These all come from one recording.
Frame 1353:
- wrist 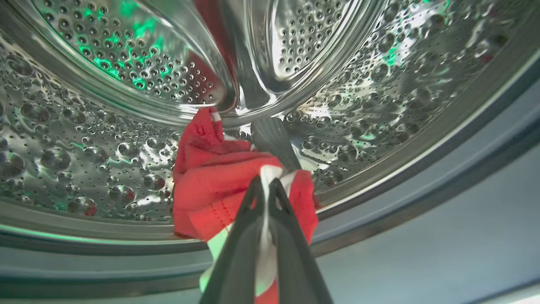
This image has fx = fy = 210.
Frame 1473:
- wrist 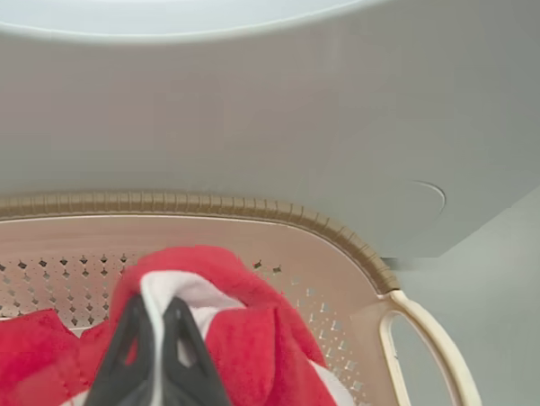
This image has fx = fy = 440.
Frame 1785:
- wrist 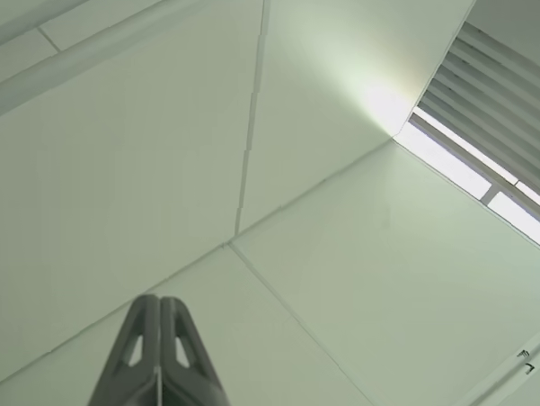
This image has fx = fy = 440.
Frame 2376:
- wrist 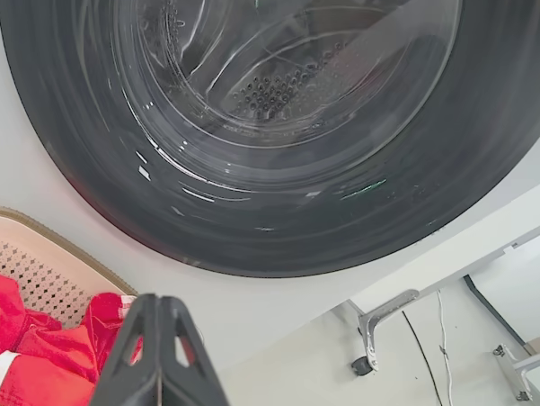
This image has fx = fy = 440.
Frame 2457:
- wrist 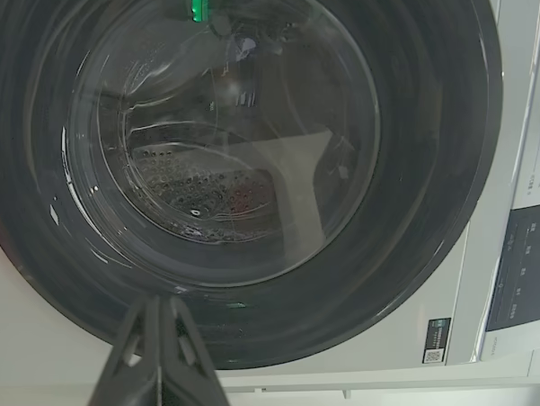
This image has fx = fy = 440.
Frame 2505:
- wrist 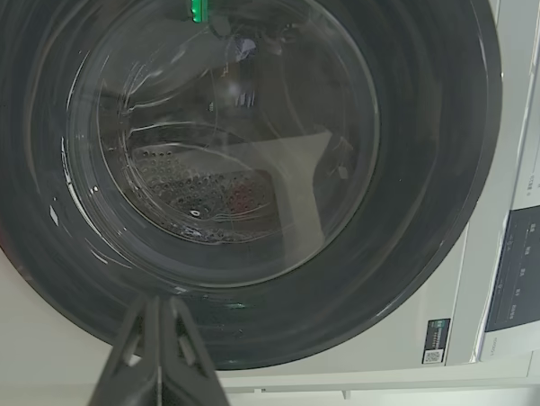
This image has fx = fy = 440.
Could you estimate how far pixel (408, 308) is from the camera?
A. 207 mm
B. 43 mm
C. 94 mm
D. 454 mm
D
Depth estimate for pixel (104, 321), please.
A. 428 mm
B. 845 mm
A
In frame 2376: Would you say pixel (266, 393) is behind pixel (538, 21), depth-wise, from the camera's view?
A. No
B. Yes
B
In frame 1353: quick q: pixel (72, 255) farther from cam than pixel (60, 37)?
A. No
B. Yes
A
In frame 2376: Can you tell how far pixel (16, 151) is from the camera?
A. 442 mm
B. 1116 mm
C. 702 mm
A
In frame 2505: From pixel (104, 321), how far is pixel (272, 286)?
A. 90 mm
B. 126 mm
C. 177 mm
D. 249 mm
C
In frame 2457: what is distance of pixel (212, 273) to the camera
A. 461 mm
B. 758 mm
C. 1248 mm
A
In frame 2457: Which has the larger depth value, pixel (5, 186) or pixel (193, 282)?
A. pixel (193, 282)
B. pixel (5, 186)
A
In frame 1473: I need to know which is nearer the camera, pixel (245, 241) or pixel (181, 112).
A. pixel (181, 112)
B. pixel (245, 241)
A
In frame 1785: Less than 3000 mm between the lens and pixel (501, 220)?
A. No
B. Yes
B
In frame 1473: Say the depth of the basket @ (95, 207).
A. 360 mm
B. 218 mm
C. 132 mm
B
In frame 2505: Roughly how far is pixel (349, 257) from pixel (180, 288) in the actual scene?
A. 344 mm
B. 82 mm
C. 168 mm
C
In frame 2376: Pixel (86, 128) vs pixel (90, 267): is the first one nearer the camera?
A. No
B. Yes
B
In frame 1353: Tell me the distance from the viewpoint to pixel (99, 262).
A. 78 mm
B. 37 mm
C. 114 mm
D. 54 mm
C
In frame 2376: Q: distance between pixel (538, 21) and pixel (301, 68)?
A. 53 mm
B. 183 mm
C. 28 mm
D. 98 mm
B
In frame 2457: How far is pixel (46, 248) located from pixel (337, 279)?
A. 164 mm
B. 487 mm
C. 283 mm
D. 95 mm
C
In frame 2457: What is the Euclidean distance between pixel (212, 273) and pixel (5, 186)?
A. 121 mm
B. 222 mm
B
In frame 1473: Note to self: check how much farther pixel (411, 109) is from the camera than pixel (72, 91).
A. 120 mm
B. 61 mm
B
